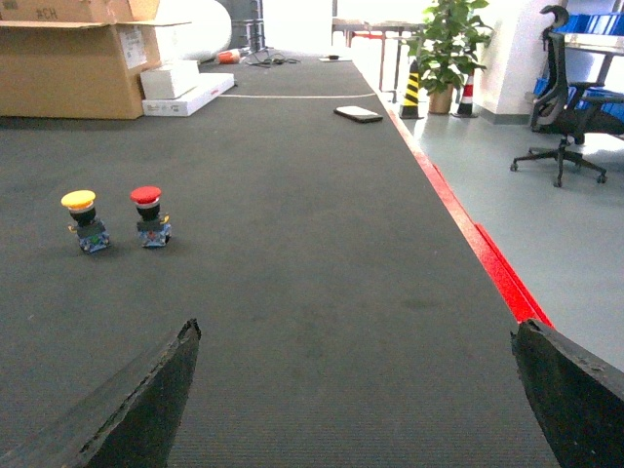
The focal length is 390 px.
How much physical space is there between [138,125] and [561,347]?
1193mm

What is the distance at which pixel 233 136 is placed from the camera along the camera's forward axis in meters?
1.001

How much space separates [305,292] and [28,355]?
27.8 cm

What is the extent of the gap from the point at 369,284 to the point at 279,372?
6.49 inches

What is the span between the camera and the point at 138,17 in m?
1.204

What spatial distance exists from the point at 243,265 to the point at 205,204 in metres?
0.208

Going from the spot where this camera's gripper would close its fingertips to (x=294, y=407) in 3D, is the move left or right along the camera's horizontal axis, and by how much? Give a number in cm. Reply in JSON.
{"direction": "left", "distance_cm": 2.9}

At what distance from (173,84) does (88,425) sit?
1238mm

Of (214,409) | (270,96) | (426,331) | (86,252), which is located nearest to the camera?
(214,409)

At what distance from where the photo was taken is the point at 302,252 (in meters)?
0.531

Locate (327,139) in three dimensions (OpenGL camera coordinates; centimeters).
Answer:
(2.2, 26.0, -98.1)

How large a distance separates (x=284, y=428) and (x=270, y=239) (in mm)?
294

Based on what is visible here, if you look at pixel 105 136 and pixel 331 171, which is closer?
pixel 331 171

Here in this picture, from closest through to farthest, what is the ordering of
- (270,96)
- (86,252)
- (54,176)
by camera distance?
(86,252), (54,176), (270,96)

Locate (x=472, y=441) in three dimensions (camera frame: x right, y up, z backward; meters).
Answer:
(0.120, -0.155, -0.304)

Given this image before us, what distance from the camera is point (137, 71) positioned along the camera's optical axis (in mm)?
1120

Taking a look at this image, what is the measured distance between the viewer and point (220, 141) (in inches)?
37.80

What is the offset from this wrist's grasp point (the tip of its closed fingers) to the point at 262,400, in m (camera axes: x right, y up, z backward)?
(-0.056, -0.111, -0.231)

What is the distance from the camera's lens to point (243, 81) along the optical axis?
5.642 ft

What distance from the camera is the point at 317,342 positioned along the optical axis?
1.270 ft

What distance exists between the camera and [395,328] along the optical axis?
1.328 feet

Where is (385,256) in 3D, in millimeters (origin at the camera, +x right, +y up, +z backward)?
(90, -18, -525)

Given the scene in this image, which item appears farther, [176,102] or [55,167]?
[176,102]

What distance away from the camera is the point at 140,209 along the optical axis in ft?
1.654

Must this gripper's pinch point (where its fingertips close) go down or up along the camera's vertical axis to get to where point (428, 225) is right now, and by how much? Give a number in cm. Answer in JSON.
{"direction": "up", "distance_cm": 5.0}

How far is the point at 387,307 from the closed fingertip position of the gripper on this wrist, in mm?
341
